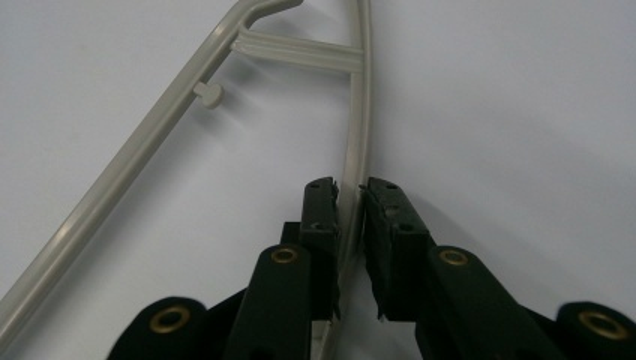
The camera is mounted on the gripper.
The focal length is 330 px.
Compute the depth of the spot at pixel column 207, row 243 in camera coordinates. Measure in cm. 13.3 cm
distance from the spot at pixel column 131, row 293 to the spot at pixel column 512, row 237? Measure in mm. 140 mm
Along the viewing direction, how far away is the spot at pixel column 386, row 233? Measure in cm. 7.9 cm
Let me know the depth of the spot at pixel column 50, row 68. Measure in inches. 6.3 in
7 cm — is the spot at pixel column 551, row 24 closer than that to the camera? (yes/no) No
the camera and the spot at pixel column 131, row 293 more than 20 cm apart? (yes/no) No
